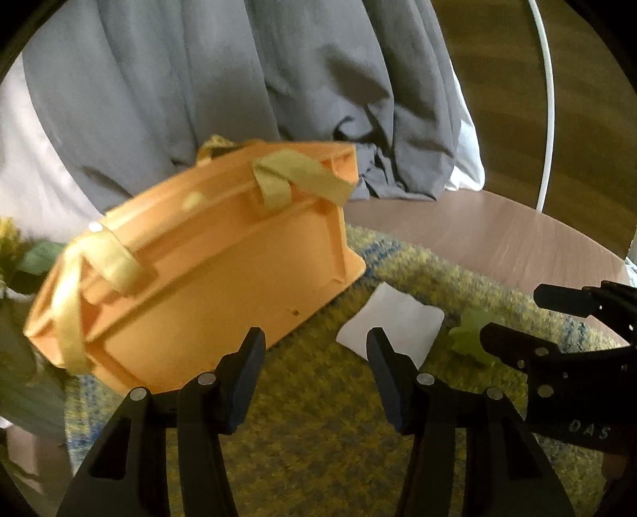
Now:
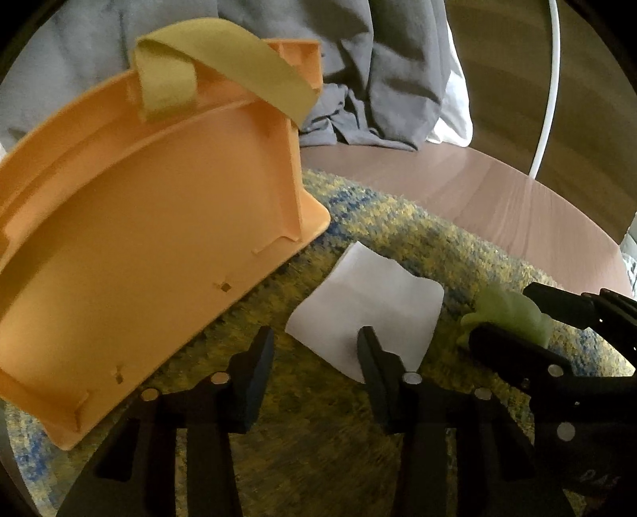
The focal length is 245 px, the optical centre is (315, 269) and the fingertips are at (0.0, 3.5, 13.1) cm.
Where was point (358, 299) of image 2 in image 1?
[382, 321]
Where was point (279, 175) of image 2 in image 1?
[332, 241]
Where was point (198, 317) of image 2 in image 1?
[276, 333]
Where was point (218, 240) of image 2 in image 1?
[293, 282]
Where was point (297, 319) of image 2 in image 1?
[343, 334]
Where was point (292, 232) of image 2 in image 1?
[340, 276]
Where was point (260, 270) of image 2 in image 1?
[319, 302]
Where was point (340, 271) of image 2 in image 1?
[371, 302]
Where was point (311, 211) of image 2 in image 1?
[353, 263]
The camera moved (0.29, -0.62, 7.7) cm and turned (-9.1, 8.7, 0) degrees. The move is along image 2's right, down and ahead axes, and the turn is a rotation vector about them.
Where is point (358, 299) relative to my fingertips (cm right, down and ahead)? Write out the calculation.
Match in image 1: (382, 321)
Lens distortion: too large to triangulate
Depth ≈ 13.9 cm
Right of the camera = (x - centre x) × depth / focal length = (358 - 315) × 13.9 / 245 = 2.4 cm
Down from the camera = (y - centre y) × depth / focal length = (299 - 269) × 13.9 / 245 = 1.7 cm
From the fingertips = (right, down, depth) - fingertips = (2.4, 1.7, 13.9) - (0.0, 3.5, 13.1) = (2.4, -1.8, 0.8) cm
Would closing now pinch that exact spot? maybe
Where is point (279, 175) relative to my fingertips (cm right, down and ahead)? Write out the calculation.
Match in image 1: (332, 241)
Lens distortion: too large to triangulate
Depth ≈ 13.3 cm
Right of the camera ≈ -2.1 cm
Down from the camera ≈ -5.4 cm
From the fingertips = (right, down, depth) - fingertips = (-2.1, -5.4, 13.3) - (0.0, 3.5, 13.1) = (-2.1, -8.9, 0.2) cm
Would closing now pinch that exact spot? no
